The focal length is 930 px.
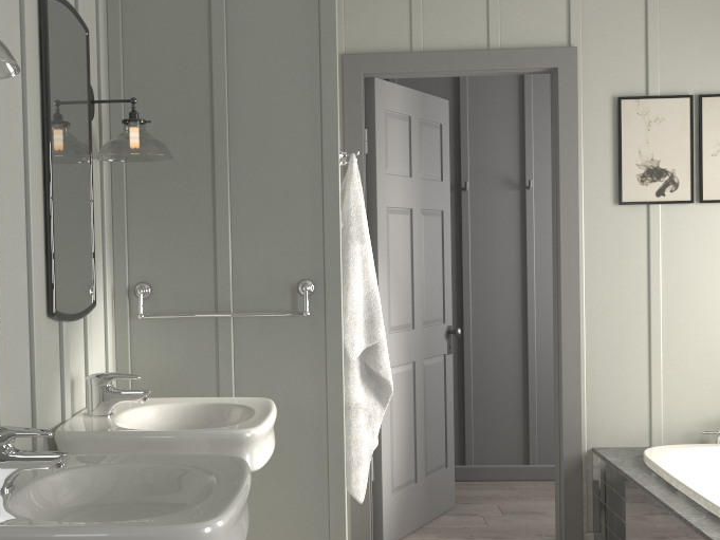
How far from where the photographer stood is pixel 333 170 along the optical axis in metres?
3.08

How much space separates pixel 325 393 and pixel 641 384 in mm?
1700

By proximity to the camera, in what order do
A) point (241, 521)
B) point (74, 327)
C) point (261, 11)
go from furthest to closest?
point (261, 11) → point (74, 327) → point (241, 521)

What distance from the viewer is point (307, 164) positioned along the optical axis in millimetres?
3079

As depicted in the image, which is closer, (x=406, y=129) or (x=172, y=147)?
(x=172, y=147)

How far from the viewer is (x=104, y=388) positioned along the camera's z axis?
253 centimetres

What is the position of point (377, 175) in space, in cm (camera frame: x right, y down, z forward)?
(8, -42, 416)

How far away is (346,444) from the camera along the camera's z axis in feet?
10.6

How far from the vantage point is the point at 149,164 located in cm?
307

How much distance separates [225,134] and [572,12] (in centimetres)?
183

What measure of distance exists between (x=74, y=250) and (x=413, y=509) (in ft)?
8.16

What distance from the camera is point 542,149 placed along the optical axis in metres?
5.44

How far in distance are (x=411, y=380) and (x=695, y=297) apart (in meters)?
1.30

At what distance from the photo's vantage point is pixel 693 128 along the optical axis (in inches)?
162

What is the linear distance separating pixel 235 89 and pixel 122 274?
719 millimetres

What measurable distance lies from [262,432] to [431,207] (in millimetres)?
2492

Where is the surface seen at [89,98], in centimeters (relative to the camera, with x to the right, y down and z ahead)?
(-80, -51, 272)

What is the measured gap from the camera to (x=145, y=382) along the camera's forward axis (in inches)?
121

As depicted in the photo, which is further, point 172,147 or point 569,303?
point 569,303

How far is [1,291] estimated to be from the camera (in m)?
1.98

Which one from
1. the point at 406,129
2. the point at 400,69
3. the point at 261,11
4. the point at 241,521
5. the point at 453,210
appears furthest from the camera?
the point at 453,210

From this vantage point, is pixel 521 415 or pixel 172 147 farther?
pixel 521 415

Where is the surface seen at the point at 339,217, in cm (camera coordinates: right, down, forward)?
(-7, -17, 308)
